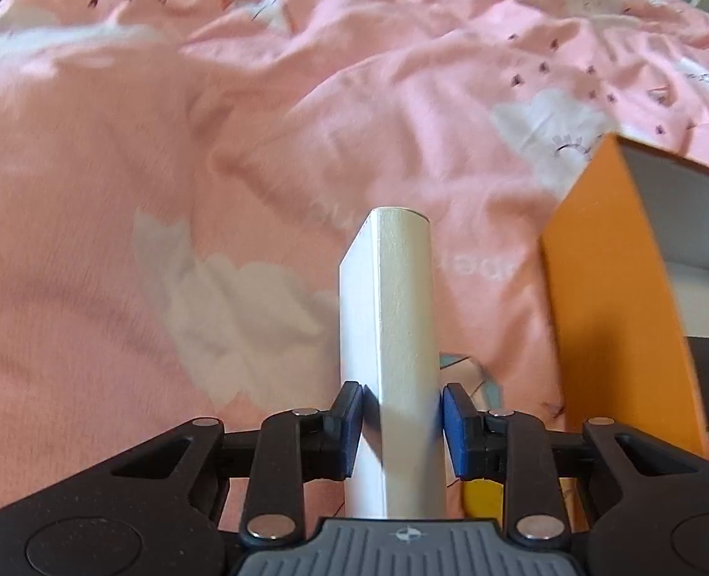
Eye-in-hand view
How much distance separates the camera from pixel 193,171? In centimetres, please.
~28.9 centimeters
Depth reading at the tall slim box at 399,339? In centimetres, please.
~13.8 centimeters
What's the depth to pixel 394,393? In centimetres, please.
~13.3 centimeters
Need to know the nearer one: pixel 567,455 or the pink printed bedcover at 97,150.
Pixel 567,455
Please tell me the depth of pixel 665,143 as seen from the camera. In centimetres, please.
~41.0 centimeters
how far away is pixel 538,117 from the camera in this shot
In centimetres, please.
~38.6 centimeters
